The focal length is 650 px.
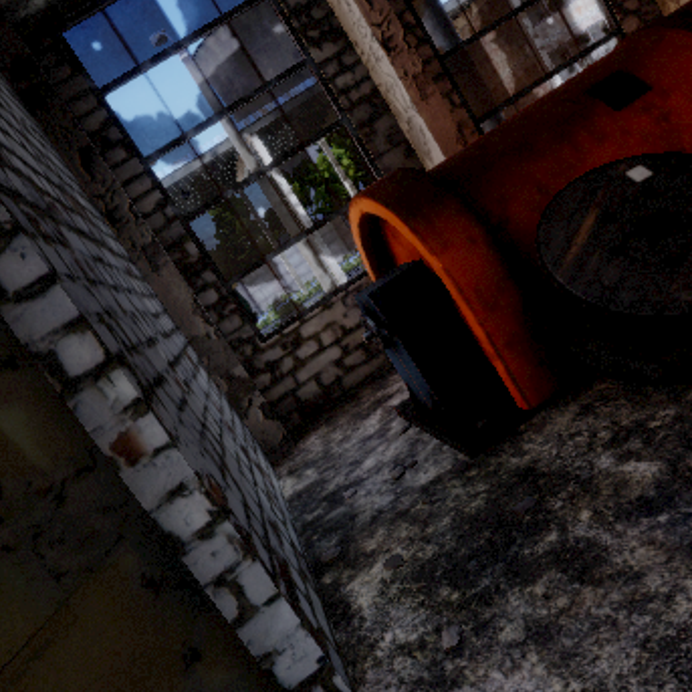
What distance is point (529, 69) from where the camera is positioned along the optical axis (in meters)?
31.8

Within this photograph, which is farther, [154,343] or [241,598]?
[154,343]

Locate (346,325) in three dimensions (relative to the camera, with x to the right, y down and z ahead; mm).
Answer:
(-17, -291, 9711)

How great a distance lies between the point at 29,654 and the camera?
233 centimetres

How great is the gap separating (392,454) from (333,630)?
99.6 inches

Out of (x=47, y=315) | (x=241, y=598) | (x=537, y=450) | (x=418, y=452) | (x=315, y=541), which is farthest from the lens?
(x=418, y=452)

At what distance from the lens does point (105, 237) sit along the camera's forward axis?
6.81 metres

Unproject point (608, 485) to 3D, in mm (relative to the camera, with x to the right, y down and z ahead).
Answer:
(1645, 882, 4092)

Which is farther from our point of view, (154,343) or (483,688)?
(154,343)

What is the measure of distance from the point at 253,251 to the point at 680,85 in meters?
51.1

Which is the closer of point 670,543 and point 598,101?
point 670,543

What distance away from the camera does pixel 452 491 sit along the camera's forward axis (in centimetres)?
511

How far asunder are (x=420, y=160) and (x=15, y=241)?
25.2ft

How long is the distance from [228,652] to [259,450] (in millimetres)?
4861

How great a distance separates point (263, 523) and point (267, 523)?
0.19m

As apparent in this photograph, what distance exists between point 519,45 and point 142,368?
107 ft

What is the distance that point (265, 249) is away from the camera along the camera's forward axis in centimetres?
5642

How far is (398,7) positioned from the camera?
960 centimetres

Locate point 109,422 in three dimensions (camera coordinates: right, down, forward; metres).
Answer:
(-1.15, 0.37, 3.08)

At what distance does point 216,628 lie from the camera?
3.16 meters

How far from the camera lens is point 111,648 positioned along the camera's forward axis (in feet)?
8.62

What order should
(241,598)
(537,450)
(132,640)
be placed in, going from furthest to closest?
(537,450) > (241,598) > (132,640)

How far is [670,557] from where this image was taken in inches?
125
